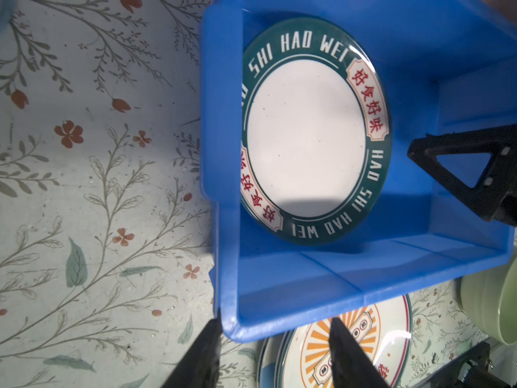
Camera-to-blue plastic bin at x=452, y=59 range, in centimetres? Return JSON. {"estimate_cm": 28}
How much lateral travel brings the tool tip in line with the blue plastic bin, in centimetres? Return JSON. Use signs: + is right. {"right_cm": 23}
